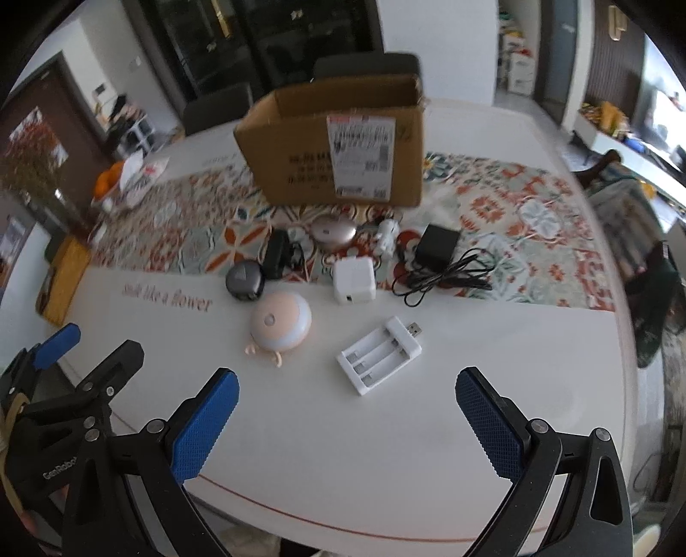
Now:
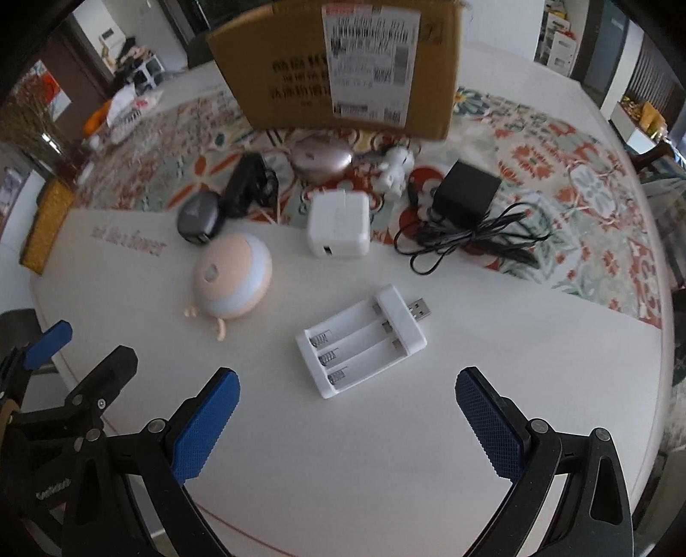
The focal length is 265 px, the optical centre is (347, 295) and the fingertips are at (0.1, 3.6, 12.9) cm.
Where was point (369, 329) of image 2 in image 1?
[383, 346]
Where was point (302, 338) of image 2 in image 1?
[340, 357]
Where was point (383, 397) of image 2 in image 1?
[399, 389]
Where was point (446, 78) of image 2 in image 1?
[416, 163]
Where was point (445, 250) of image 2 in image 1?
[426, 289]
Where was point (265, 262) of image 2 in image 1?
[307, 310]
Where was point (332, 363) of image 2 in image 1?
[362, 371]
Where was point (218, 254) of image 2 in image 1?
[271, 306]
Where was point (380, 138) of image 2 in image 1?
[372, 210]
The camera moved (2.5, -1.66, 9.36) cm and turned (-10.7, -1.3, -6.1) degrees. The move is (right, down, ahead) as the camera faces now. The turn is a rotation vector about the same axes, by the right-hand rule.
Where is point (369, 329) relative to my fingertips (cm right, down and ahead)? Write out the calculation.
Match in image 1: (383, 346)
Lens distortion: small
Without the rotation = (383, 346) rotated by (10.7, 1.3, 6.1) degrees = (385, 300)
Disparity in y = 300 − 329 = -29 px
Pixels from centre = 300 − 295 = 5 px
Depth = (focal length × move down − pixels from centre × move ahead) ÷ disparity = (265 × (-1.66) − 5 × 9.36) ÷ (-29) = (-439.9 − 46.8) ÷ (-29) = -486.7 ÷ (-29) = 16.8 cm
Right of the camera = (x − centre x) × depth ÷ focal length = (369 − 347) × 16.8 ÷ 265 = 1.4 cm
Down from the camera = (y − centre y) × depth ÷ focal length = (329 − 295) × 16.8 ÷ 265 = 2.2 cm
From the fingertips = (right, down, depth) − fingertips = (1.4, 2.2, 16.8) − (0.1, 3.6, 12.9) = (1.3, -1.4, 3.9) cm
If I closed now, would that point be between the fingertips? no
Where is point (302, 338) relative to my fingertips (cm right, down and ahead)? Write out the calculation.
Match in image 1: (340, 357)
Lens distortion: small
Without the rotation = (340, 357) rotated by (10.7, 1.3, 6.1) degrees = (342, 306)
Disparity in x = 342 − 302 = 40 px
Pixels from centre = 342 − 347 = -5 px
Depth = (focal length × move right − pixels from centre × move ahead) ÷ disparity = (265 × 2.5 − (-5) × 9.36) ÷ 40 = (662.5 − (-46.8)) ÷ 40 = 709.3 ÷ 40 = 17.7 cm
Right of the camera = (x − centre x) × depth ÷ focal length = (302 − 347) × 17.7 ÷ 265 = -3.0 cm
Down from the camera = (y − centre y) × depth ÷ focal length = (338 − 295) × 17.7 ÷ 265 = 2.9 cm
From the fingertips = (right, down, depth) − fingertips = (-3.0, 2.9, 17.7) − (0.1, 3.6, 12.9) = (-3.1, -0.7, 4.8) cm
If I closed now, would that point be between the fingertips? no
